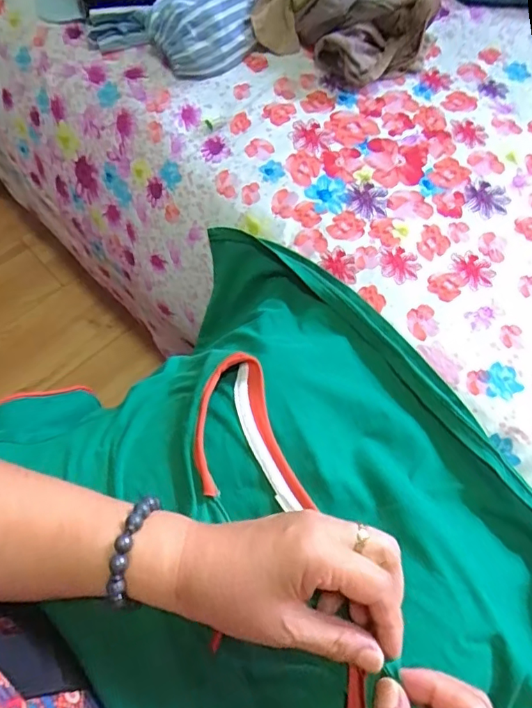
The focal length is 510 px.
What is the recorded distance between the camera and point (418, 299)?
435 millimetres

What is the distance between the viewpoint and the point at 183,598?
0.913 feet

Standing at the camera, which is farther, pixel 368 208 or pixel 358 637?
pixel 368 208

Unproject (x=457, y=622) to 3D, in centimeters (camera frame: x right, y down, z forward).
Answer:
(12.1, 17.0, 32.4)

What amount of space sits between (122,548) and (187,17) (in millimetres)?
487

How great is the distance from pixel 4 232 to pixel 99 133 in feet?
2.03

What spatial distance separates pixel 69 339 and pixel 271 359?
669 millimetres

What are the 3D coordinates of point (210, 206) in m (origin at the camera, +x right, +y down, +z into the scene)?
(-0.055, -0.147, 0.503)

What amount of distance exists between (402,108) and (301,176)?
0.450ft

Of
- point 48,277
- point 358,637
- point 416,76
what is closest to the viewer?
point 358,637

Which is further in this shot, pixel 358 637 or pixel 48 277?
pixel 48 277

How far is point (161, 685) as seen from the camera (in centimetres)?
30.8

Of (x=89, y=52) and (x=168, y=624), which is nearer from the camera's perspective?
(x=168, y=624)

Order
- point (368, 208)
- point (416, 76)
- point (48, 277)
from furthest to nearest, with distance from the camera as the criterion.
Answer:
point (48, 277) → point (416, 76) → point (368, 208)

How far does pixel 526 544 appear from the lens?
0.37 m

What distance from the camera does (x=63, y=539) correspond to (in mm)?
278

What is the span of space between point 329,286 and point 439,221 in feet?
0.40

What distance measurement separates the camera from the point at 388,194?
0.47 m

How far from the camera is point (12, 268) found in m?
1.04

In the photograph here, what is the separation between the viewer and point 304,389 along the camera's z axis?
0.40 m

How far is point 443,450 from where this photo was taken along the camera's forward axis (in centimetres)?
39.6

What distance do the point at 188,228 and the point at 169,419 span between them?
22.9 cm

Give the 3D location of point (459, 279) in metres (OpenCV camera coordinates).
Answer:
(0.169, -0.065, 0.439)
